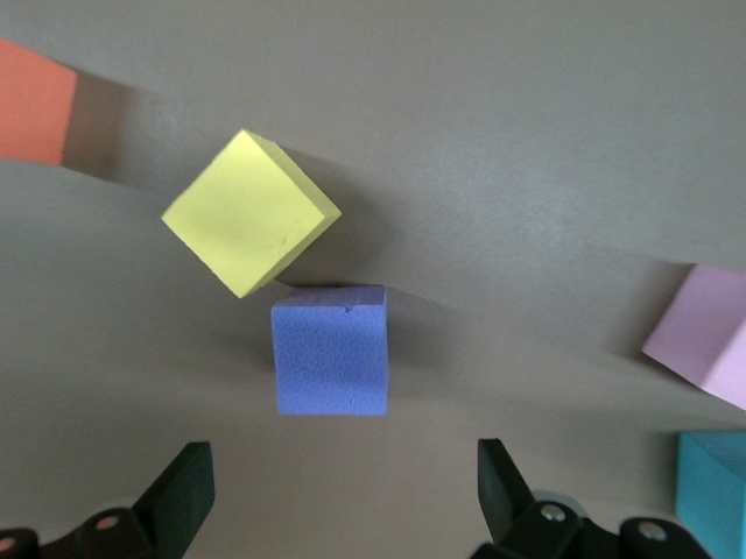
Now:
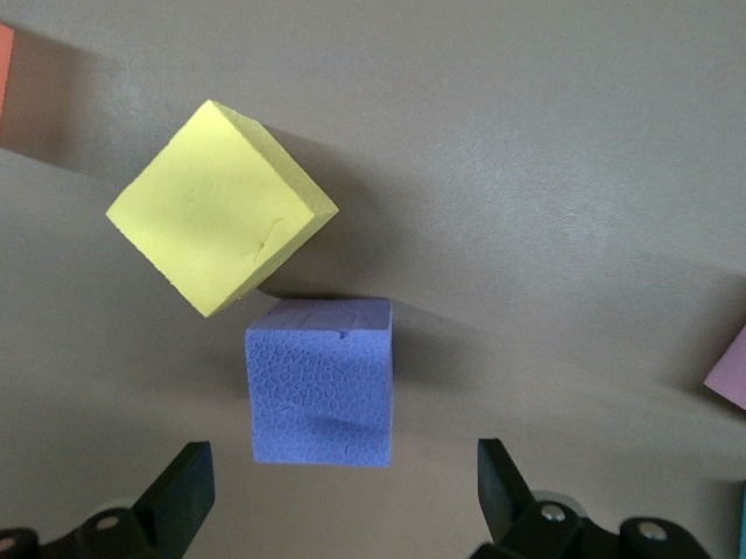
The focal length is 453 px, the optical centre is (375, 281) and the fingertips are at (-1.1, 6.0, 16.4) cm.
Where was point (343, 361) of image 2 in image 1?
[348, 330]
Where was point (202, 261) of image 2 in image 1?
[237, 254]
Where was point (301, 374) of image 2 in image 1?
[315, 341]
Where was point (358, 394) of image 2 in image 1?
[360, 356]
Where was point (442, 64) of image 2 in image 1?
[423, 95]
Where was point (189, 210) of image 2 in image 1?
[227, 214]
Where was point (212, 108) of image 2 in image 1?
[245, 136]
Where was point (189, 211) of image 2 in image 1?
[227, 215]
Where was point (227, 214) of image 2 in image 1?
[257, 217]
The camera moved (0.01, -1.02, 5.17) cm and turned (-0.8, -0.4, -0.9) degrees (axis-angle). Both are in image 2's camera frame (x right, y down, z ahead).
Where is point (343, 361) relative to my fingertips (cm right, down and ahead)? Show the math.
Same point in image 1: (348, 330)
Lens distortion: small
Without the rotation = (348, 330) rotated by (0.8, 0.4, 0.9) degrees = (350, 323)
Shift in y = 323 − 361 = -38 px
Pixels from centre = 323 − 281 = 42 px
Depth = (focal length × move down − pixels from centre × move ahead) / shift = (453 × (-1.02) − 42 × 5.17) / (-38) = (-462.06 − 217.14) / (-38) = -679.2 / (-38) = 17.9 cm
Right of the camera = (x − centre x) × depth / focal length = (343 − 375) × 17.9 / 453 = -1.3 cm
Down from the camera = (y − centre y) × depth / focal length = (361 − 281) × 17.9 / 453 = 3.2 cm
Offset = (right, down, depth) − fingertips = (-1.3, 3.2, 17.9) − (-1.1, 6.0, 16.4) = (-0.2, -2.8, 1.5) cm
Between the fingers? no
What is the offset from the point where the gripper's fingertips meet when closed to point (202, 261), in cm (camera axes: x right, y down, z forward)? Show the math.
Same point in image 1: (237, 254)
Lens distortion: small
Without the rotation = (237, 254) rotated by (0.8, 0.4, 0.9) degrees = (241, 246)
Shift in x = 241 − 202 = 39 px
Pixels from centre = 241 − 375 = -134 px
Depth = (focal length × move right − pixels from centre × move ahead) / shift = (453 × 0.01 − (-134) × 5.17) / 39 = (4.53 − (-692.78)) / 39 = 697.31 / 39 = 17.9 cm
Right of the camera = (x − centre x) × depth / focal length = (202 − 375) × 17.9 / 453 = -6.8 cm
Down from the camera = (y − centre y) × depth / focal length = (261 − 281) × 17.9 / 453 = -0.8 cm
Offset = (right, down, depth) − fingertips = (-6.8, -0.8, 17.9) − (-1.1, 6.0, 16.4) = (-5.7, -6.8, 1.5) cm
Between the fingers? no
